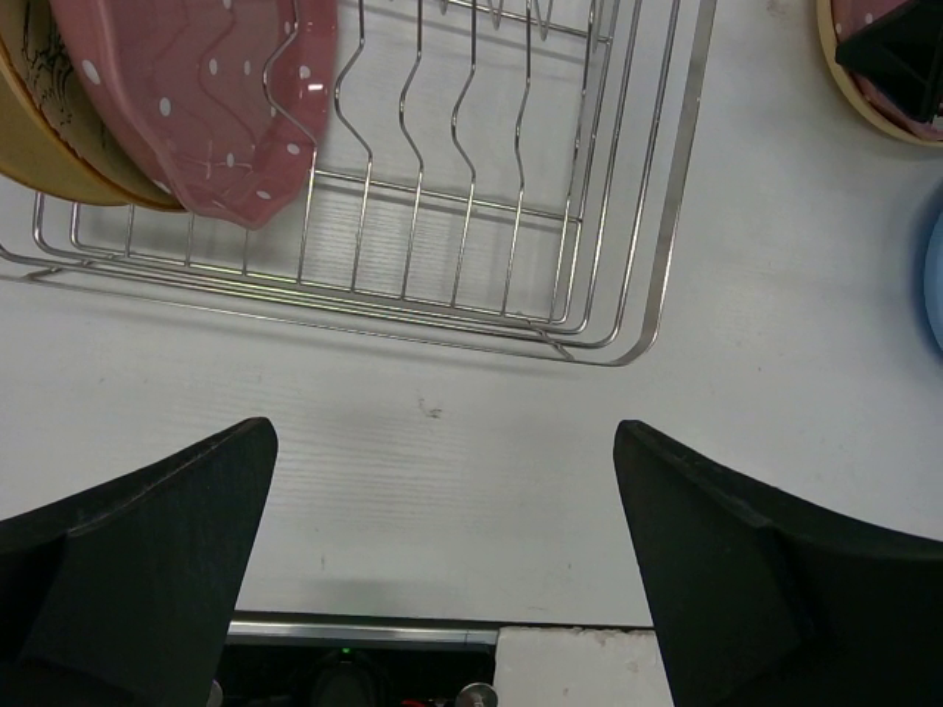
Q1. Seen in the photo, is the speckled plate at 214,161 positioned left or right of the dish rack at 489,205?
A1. left

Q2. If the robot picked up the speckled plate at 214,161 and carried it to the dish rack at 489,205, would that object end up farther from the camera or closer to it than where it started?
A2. farther

